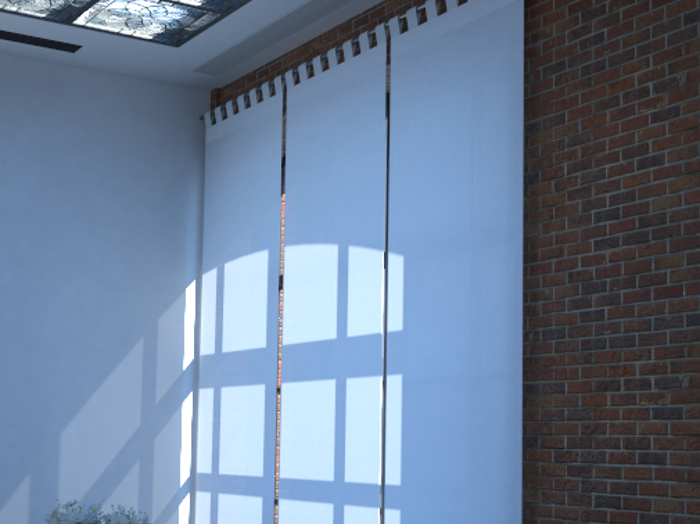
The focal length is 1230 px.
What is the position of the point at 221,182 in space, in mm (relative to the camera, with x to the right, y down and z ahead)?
(-949, -584, 9135)

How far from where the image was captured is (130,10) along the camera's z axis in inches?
313

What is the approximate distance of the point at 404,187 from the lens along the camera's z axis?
23.1ft

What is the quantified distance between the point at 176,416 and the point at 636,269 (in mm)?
4606

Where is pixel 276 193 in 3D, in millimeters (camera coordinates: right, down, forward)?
(-496, -461, 8371)

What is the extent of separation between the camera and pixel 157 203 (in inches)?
365

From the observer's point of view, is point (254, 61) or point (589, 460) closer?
point (589, 460)

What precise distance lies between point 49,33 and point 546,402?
4.45 meters

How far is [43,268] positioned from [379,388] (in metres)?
2.96

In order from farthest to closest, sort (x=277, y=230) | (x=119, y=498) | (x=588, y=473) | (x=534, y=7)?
(x=119, y=498) → (x=277, y=230) → (x=534, y=7) → (x=588, y=473)

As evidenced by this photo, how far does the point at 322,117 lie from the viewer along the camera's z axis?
26.0 feet

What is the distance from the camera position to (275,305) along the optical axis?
325 inches

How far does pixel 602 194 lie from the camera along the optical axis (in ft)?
18.8

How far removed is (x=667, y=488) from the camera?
5202 millimetres

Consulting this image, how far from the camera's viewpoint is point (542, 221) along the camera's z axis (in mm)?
6086

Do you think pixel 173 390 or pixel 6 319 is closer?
pixel 6 319

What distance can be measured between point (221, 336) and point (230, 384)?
402 millimetres

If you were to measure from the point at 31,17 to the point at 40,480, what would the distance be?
3.13 m

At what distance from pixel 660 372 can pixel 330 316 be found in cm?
274

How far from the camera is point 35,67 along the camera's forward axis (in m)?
8.91

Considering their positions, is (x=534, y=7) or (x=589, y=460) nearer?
(x=589, y=460)

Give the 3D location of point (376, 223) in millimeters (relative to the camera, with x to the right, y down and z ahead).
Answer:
(156, -222, 7257)

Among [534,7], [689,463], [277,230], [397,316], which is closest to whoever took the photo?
[689,463]
